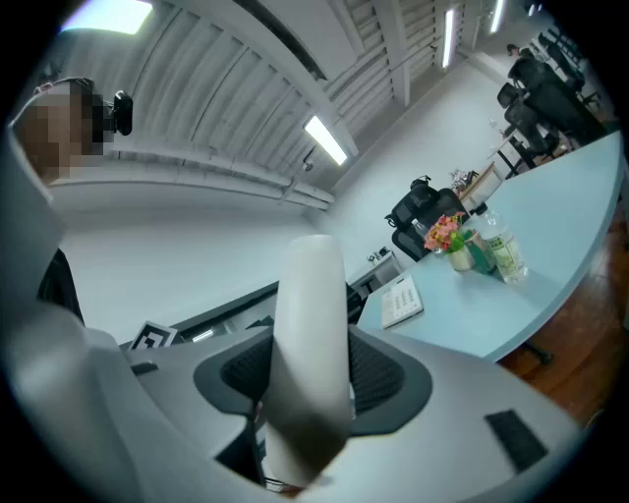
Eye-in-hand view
The distance between the camera and the white handset at pixel [310, 296] comes out to 9.8 cm.
The distance from the camera to the point at [189, 173] is 105.5 cm.
The camera is separated from the point at [236, 207] by 223.3 cm.
The point at [287, 164] lies at roughly 244.6 cm from the camera.
The depth gap between the point at [284, 306] and the farther point at [442, 310] is 23.6 cm.
The Euclidean distance from the point at [236, 207] to the white handset at pixel [310, 296] measures 260.3 cm.
The point at [307, 372] has a depth from the camera of 7.5 cm.
